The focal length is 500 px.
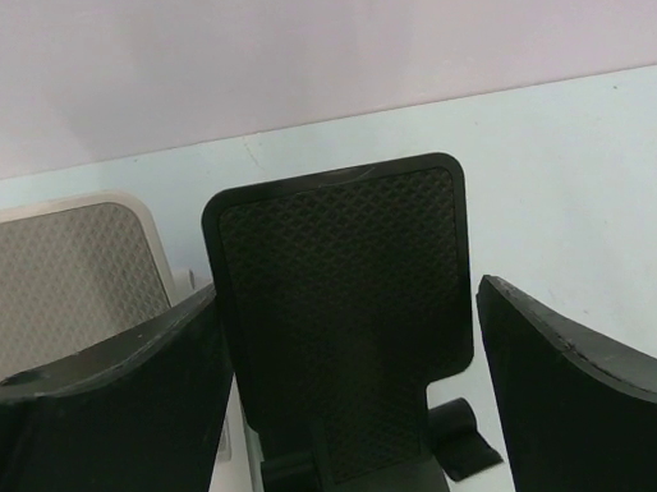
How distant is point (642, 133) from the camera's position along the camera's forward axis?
0.282 meters

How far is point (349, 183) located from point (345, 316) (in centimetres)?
3.6

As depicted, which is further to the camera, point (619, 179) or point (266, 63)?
point (619, 179)

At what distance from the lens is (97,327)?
5.51 inches

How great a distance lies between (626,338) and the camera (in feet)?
0.762

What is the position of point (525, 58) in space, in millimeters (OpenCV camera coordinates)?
(113, -107, 274)

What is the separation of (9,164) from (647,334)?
332mm

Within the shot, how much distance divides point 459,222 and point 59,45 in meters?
0.180

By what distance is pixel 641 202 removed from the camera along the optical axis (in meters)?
0.262

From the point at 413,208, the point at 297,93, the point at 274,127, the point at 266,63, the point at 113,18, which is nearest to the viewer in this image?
the point at 413,208

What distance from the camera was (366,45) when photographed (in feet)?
0.795

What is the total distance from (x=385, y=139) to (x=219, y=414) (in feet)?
0.624

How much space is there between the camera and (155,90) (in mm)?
241

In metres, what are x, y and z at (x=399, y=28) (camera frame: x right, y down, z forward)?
(0.034, -0.105, 0.236)

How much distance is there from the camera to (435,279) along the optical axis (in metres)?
0.140

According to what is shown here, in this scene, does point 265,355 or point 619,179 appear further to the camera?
point 619,179

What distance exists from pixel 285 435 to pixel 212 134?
18.1cm

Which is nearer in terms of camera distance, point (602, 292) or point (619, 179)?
point (602, 292)

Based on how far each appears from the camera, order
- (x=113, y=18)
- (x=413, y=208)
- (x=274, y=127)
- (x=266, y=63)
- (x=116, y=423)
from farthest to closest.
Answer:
1. (x=274, y=127)
2. (x=266, y=63)
3. (x=113, y=18)
4. (x=413, y=208)
5. (x=116, y=423)

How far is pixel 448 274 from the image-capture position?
0.460ft

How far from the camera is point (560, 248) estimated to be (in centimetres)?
25.2

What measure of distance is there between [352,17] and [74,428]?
20.7 centimetres

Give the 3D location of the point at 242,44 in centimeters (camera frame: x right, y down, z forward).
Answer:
(-3.9, -9.1, 22.6)
